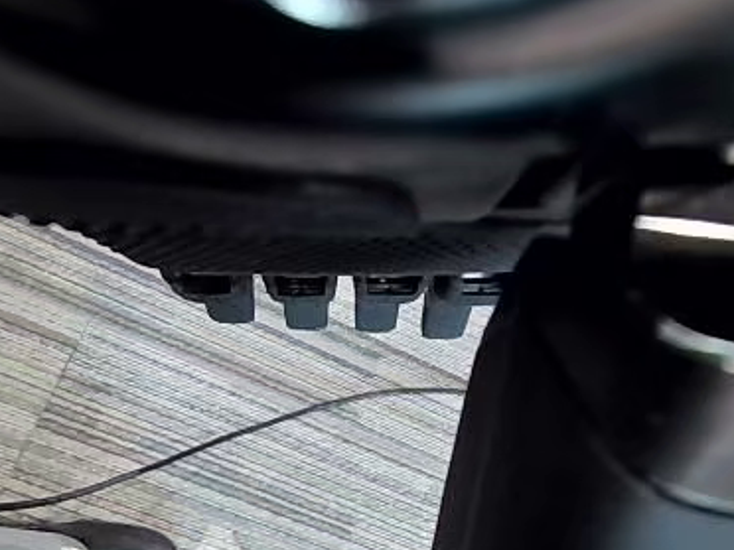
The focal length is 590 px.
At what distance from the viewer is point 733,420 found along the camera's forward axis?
4.0 centimetres

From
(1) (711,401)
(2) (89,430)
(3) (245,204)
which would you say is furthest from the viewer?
(2) (89,430)

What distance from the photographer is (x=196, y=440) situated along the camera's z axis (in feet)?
1.81

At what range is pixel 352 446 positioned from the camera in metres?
0.61

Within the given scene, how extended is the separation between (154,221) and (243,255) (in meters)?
0.01

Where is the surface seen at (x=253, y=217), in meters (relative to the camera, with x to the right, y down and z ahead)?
(-0.013, -0.006, 0.066)

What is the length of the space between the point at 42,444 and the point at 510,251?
0.56 metres

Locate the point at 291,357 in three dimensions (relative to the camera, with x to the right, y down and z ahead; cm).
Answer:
(-7.9, 8.6, 60.0)

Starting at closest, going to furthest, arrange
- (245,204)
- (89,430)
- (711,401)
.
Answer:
(711,401) → (245,204) → (89,430)

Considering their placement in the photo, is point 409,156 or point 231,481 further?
point 231,481

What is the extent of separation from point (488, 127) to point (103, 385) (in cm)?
56.5

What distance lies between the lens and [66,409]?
20.75 inches

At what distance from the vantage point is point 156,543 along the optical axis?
49.5 cm

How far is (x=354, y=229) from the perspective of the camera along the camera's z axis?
0.226 feet

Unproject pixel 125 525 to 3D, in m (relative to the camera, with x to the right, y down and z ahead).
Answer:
(-0.223, 0.229, 0.506)

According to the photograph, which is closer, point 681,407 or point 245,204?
point 681,407

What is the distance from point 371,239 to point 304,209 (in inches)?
0.49

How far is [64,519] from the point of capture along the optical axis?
50.5 cm

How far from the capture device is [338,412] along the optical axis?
608mm

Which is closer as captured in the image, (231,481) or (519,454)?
(519,454)

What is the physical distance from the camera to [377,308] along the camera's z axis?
0.14m

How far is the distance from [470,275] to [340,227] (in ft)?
0.12

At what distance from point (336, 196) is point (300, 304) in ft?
0.29
